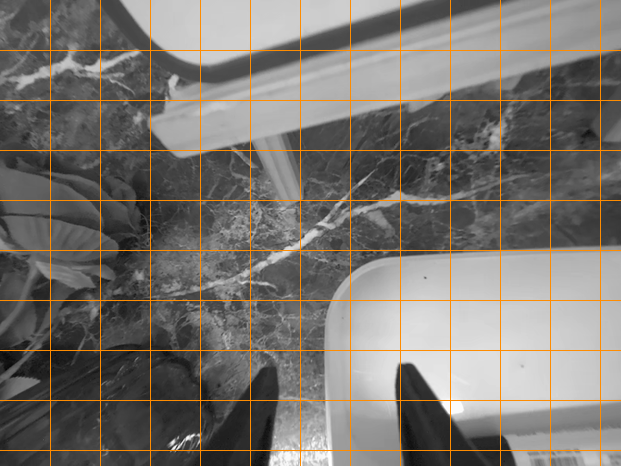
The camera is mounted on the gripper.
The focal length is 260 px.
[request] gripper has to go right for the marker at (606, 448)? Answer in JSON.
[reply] {"result": true}
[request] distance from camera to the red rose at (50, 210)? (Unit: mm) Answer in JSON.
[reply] {"result_mm": 141}
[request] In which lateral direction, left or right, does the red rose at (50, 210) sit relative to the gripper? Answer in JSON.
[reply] {"result": "left"}
